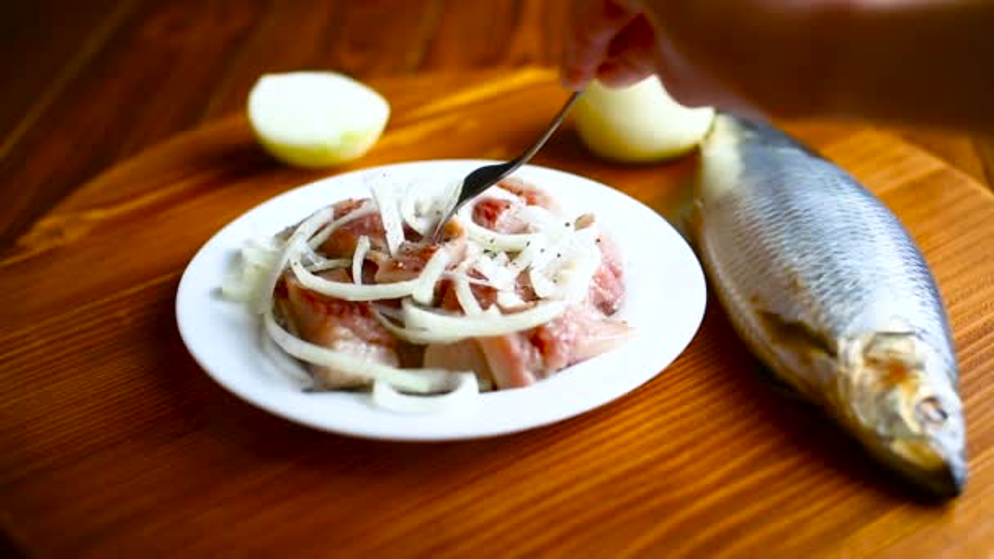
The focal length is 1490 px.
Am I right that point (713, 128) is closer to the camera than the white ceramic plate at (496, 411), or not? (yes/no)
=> no
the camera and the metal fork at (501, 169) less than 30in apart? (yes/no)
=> yes
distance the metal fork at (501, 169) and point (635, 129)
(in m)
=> Around 0.091m.
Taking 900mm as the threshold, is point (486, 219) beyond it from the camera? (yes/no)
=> no
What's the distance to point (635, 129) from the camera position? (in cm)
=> That's 66.9cm.
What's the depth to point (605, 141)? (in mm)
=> 681mm from the camera.
